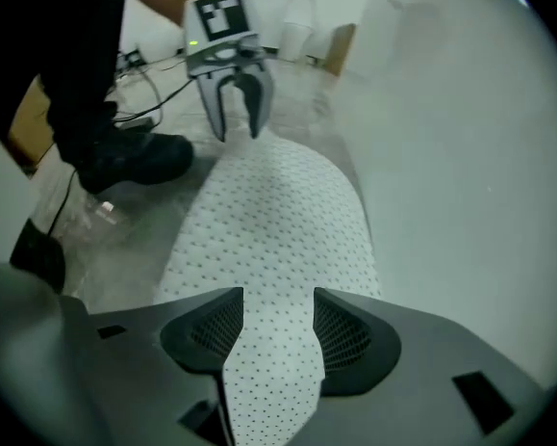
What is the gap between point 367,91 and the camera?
0.287m

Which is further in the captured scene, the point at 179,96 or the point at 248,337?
the point at 179,96

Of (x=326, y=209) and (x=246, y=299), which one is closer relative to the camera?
(x=246, y=299)

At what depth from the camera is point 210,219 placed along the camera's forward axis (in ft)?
0.728

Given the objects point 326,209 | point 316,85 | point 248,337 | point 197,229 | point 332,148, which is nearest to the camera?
point 248,337

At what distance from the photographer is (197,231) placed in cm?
21.1

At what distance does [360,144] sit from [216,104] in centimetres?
35.9

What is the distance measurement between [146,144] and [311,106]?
1.882 ft

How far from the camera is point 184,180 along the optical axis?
248 mm

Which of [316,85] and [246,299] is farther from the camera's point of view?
[316,85]

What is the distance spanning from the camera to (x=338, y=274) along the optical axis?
22.3 cm

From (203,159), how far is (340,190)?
11.90 inches

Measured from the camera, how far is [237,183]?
0.257m

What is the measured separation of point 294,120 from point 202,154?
30.2 centimetres

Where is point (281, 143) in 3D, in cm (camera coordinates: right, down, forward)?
(0.8, -19.7, 33.0)

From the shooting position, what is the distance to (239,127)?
0.337m

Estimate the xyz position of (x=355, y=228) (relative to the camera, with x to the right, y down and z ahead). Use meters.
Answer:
(0.148, 0.012, 0.263)

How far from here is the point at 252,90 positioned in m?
0.169

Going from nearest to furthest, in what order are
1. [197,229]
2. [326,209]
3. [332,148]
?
[197,229], [326,209], [332,148]

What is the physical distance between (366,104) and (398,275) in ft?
1.419

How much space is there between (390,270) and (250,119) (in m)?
0.341

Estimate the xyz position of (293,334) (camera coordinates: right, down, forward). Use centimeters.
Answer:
(2.2, 15.6, 17.7)

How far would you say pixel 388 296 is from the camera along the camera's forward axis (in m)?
0.205
